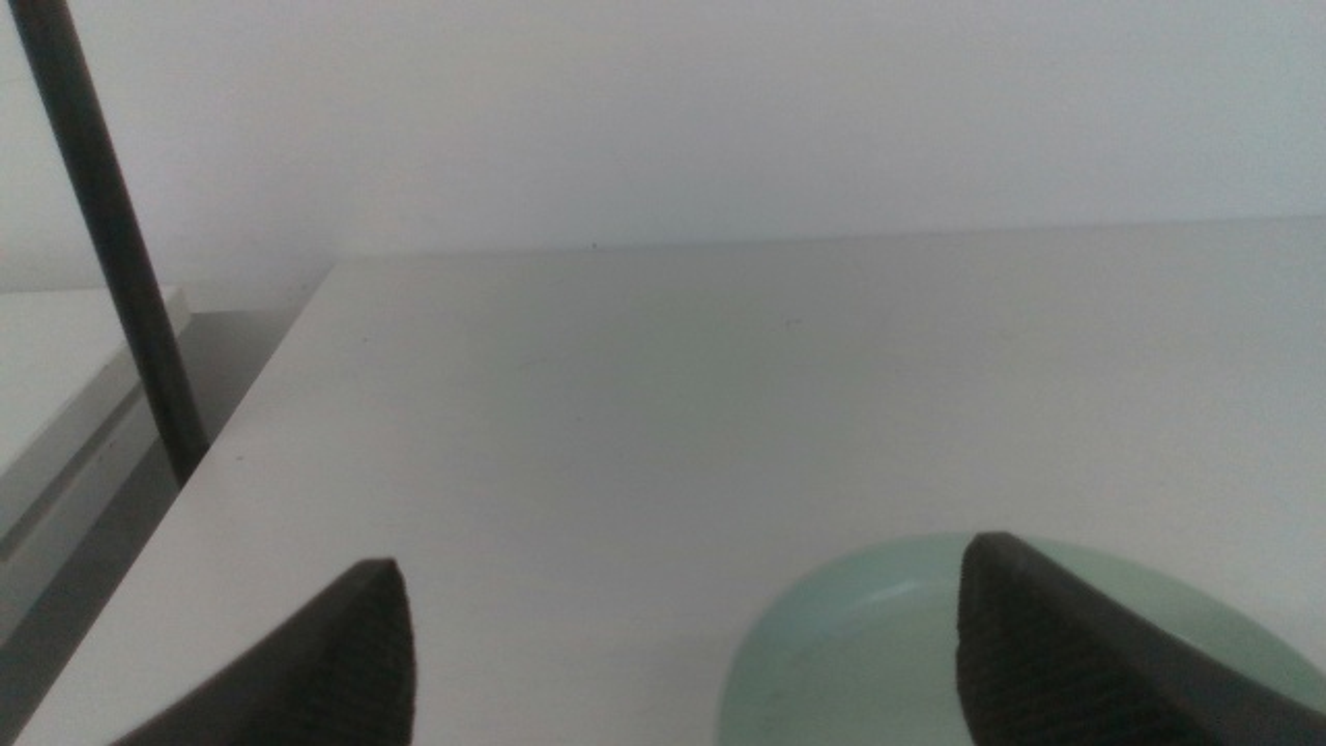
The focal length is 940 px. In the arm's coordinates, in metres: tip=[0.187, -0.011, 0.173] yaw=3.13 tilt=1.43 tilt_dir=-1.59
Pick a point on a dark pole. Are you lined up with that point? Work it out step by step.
Dark pole: pixel (114, 231)
Where the gripper would land if it went straight down: below the picture
Gap right in the picture ~ -0.220 m
Gap up in the picture ~ 0.269 m
Picture right, in the arm's axes = (cos(yaw), sin(yaw)) = (cos(3.13), sin(3.13)) = (-1.000, 0.012)
Picture up, in the arm's axes = (-sin(yaw), cos(yaw)) = (-0.012, -1.000)
Move = gap right * picture right + gap up * picture up = -0.220 * (-1.000, 0.012) + 0.269 * (-0.012, -1.000) = (0.217, -0.272) m
Goal = tip + move = (0.187, -0.011) + (0.217, -0.272) = (0.404, -0.283) m
Distance to move = sqrt(0.217**2 + (-0.272)**2) = 0.348 m
Lined up (within 0.02 m)? 0.348 >= 0.02, so no
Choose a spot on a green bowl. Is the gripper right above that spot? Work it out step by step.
Green bowl: pixel (891, 653)
Where the gripper would land if it went straight down: below the picture
Gap right in the picture ~ 0.074 m
Gap up in the picture ~ 0.142 m
Picture right, in the arm's axes = (cos(yaw), sin(yaw)) = (cos(3.13), sin(3.13)) = (-1.000, 0.012)
Picture up, in the arm's axes = (-sin(yaw), cos(yaw)) = (-0.012, -1.000)
Move = gap right * picture right + gap up * picture up = 0.074 * (-1.000, 0.012) + 0.142 * (-0.012, -1.000) = (-0.076, -0.141) m
Goal = tip + move = (0.187, -0.011) + (-0.076, -0.141) = (0.111, -0.152) m
Distance to move = sqrt((-0.076)**2 + (-0.141)**2) = 0.160 m
Lined up (within 0.02 m)? 0.160 >= 0.02, so no
